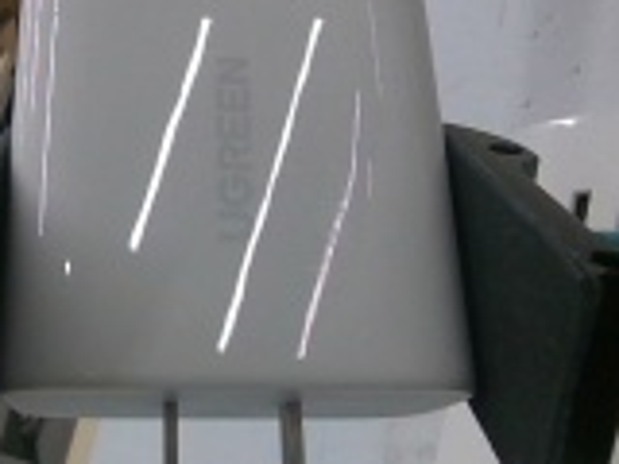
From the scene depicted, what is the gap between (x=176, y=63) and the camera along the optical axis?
81mm

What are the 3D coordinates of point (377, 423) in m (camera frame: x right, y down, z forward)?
(0.021, 0.066, 0.304)

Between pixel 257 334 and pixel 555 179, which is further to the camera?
pixel 555 179

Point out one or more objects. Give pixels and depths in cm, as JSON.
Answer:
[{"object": "white charger", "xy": [226, 183], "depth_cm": 7.9}]

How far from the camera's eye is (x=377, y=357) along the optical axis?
7.9 centimetres

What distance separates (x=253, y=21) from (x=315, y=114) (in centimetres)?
1.1

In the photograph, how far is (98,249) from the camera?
0.249ft

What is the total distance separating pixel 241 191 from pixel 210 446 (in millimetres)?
312

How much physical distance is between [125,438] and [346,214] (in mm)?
389

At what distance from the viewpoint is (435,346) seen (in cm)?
8.2

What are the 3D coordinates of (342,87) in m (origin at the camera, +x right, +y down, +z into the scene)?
(0.003, -0.014, 0.084)

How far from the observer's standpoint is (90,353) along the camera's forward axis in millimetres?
74

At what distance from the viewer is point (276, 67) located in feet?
0.273

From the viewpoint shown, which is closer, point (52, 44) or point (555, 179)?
point (52, 44)

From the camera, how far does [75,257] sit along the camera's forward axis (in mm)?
76

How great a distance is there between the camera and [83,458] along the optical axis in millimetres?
484

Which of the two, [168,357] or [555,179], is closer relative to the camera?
[168,357]
